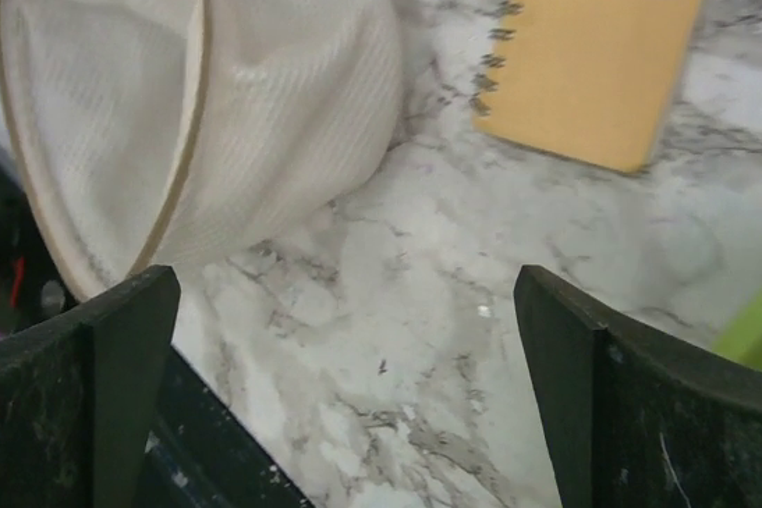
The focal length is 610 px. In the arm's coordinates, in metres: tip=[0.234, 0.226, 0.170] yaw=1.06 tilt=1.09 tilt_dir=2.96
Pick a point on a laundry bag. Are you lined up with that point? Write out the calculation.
Laundry bag: at (195, 57)
Where the gripper would land if it went straight down: (527, 273)
Error right in the picture: about -0.101 m
Error up in the picture: about 0.089 m
Picture right, in the arm's axes = (cos(yaw), sin(yaw)) = (cos(1.06), sin(1.06)) = (0.489, 0.872)
Picture up, in the arm's axes = (-sin(yaw), cos(yaw)) = (-0.872, 0.489)
Move = error right * picture right + error up * picture up = -0.101 * (0.489, 0.872) + 0.089 * (-0.872, 0.489) = (-0.127, -0.045) m
Target = tip + move = (0.234, 0.226) + (-0.127, -0.045) = (0.107, 0.181) m
Length of the move = sqrt((-0.127)^2 + (-0.045)^2) = 0.135 m
Lined up (within 0.02 m)? 0.135 >= 0.02, so no
